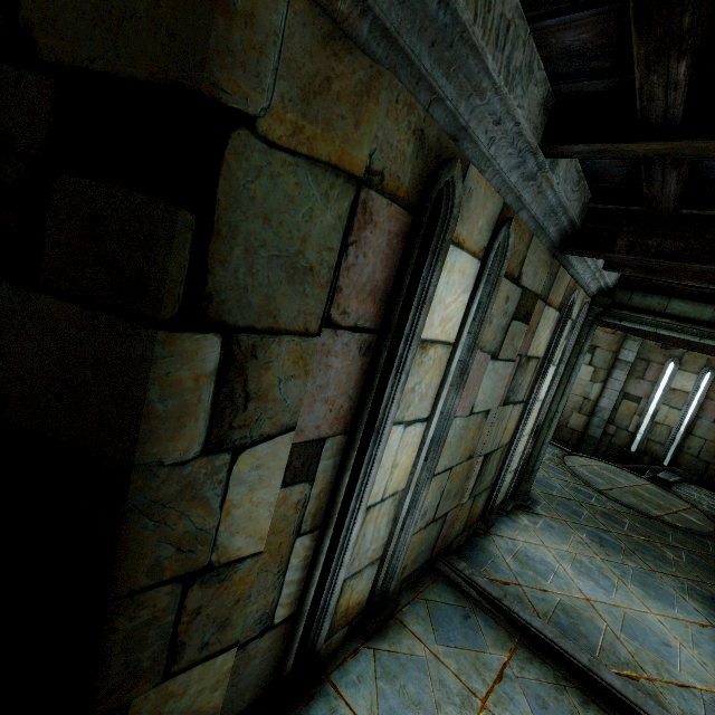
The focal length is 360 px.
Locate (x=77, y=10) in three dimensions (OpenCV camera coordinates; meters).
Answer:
(-0.89, -1.11, 1.14)

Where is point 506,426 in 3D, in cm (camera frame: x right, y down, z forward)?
(193, 89, 463)

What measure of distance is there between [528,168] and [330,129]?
5.50ft

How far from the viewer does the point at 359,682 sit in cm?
283

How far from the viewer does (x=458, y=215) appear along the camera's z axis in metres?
2.12

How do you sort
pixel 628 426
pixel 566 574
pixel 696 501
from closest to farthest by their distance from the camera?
pixel 566 574 → pixel 696 501 → pixel 628 426

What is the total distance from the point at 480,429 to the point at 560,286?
6.61 feet

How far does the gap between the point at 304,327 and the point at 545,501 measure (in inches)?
290

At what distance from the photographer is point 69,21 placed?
1.15 metres

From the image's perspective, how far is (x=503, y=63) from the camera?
5.64ft

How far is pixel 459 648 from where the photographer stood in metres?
3.37

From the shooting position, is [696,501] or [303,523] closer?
[303,523]

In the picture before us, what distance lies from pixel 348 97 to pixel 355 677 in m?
3.86

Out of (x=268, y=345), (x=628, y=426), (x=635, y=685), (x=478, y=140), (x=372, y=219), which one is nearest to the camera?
(x=268, y=345)

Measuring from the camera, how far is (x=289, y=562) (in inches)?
83.0

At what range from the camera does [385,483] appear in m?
2.68

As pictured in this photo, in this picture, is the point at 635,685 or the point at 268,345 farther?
the point at 635,685

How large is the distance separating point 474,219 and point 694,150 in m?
1.12

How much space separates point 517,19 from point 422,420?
7.77 ft

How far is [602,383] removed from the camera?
13094 mm

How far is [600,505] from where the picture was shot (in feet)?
25.0

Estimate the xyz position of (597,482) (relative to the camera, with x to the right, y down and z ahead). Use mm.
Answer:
(6028, 3133, 8992)

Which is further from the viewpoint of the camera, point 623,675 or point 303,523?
point 623,675
